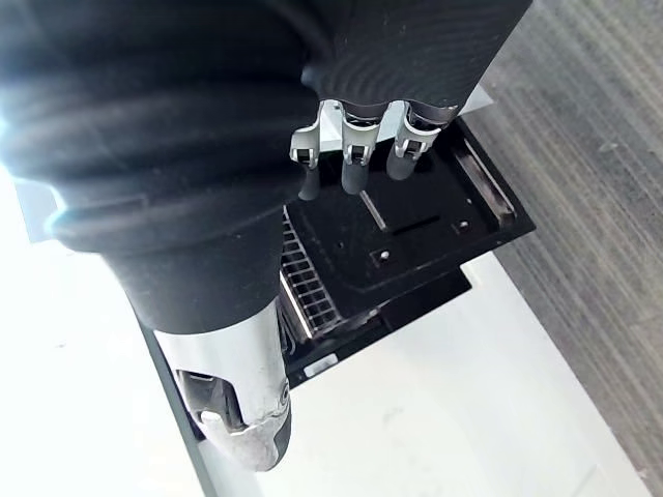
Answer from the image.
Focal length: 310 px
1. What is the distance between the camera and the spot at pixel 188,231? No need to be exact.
Roughly 0.05 metres.
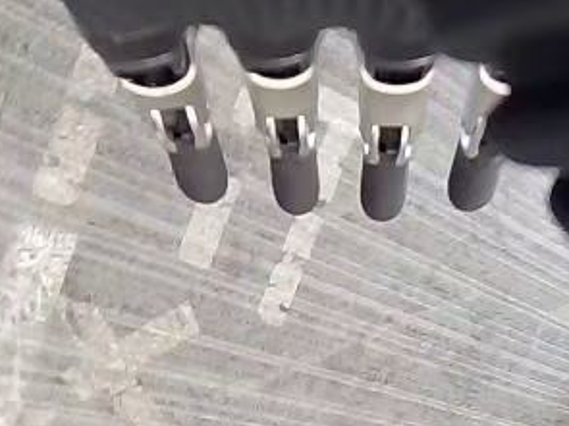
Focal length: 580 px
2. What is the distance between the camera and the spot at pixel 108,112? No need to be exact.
Roughly 0.66 metres.
